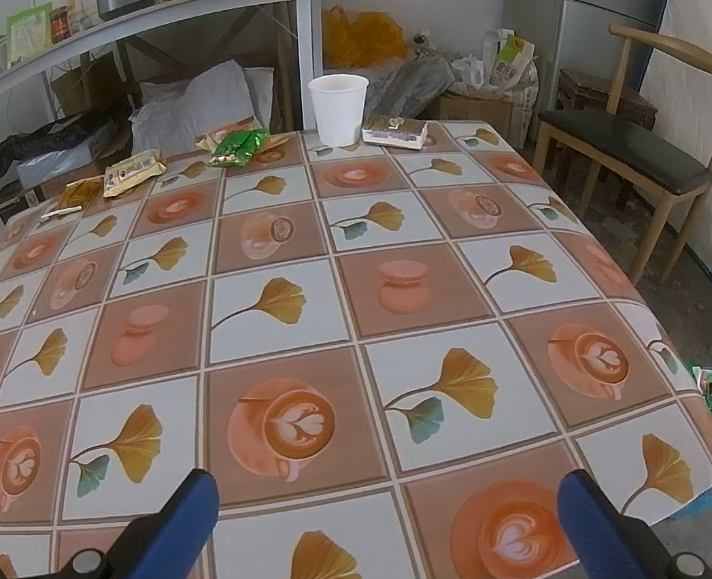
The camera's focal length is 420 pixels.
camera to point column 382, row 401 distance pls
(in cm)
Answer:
23.4 cm
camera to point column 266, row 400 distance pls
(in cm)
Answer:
23.7 cm
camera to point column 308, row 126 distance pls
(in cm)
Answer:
97.9 cm
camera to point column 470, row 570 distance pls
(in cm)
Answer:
15.5 cm
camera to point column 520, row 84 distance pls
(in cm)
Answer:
153.7 cm
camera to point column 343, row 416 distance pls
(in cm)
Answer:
22.7 cm
